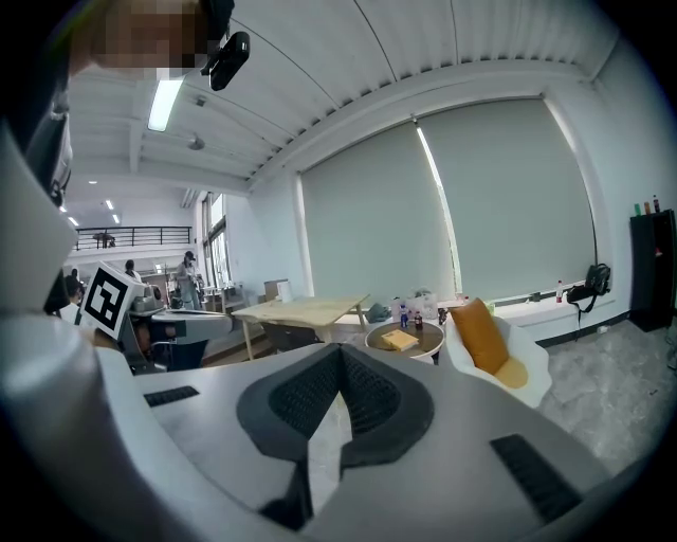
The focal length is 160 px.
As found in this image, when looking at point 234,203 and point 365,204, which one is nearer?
point 365,204

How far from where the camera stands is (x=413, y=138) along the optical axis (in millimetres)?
1402

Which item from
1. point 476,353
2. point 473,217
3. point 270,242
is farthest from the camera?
point 270,242

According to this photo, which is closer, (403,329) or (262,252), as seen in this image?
(403,329)

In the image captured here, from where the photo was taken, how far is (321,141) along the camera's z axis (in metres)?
1.802

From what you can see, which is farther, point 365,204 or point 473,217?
point 365,204

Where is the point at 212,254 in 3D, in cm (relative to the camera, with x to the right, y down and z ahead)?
(-503.5, -47.7, 523.0)

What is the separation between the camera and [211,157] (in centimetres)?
174.3

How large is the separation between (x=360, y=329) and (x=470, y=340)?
1095 mm

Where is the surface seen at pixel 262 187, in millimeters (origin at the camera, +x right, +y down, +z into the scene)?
(-1394, -1397, 2503)

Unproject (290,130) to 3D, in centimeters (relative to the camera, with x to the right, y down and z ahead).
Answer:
(-69.4, -183.8, 172.6)

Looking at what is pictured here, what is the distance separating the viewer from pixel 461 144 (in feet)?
3.732

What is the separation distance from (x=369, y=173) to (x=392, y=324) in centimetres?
167.7

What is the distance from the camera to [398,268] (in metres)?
1.695

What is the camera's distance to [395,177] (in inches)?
62.26

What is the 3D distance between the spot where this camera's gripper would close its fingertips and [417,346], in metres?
1.113

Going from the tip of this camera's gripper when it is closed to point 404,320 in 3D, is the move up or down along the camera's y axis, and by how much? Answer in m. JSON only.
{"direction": "down", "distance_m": 0.390}

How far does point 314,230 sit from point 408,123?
1.807m

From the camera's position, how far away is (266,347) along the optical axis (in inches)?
74.67

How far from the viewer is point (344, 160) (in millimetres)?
1856

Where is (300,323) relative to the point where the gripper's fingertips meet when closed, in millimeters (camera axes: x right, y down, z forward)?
(-285, 351, 985)

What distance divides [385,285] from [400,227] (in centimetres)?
66.7

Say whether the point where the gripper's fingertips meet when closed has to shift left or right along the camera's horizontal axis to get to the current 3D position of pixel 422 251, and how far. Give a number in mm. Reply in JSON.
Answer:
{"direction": "right", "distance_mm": 839}

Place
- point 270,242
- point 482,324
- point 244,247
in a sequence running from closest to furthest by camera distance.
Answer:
point 482,324, point 270,242, point 244,247

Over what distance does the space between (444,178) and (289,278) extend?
231.4cm

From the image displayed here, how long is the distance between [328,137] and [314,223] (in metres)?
1.188

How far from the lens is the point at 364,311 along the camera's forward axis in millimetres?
1938
